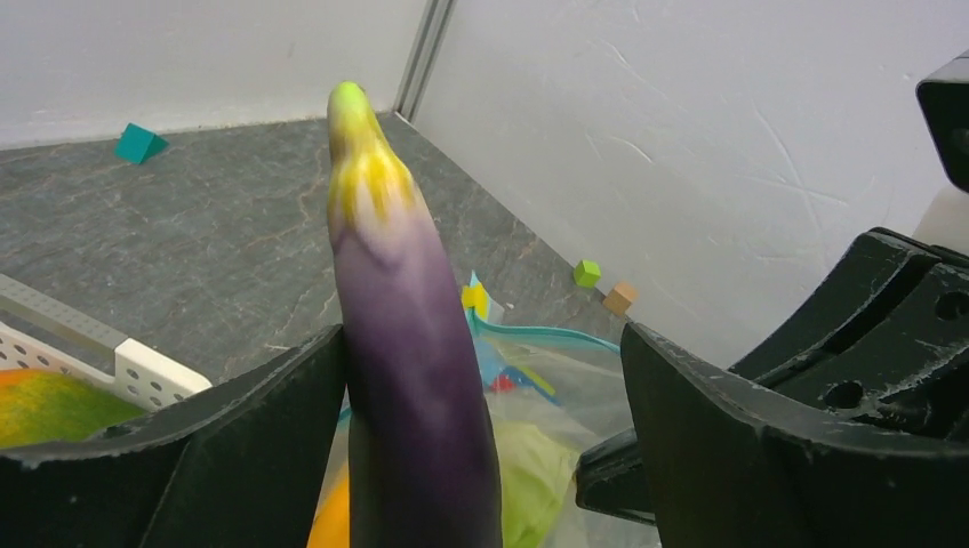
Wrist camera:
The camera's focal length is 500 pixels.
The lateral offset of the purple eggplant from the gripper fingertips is 1.5 cm left.
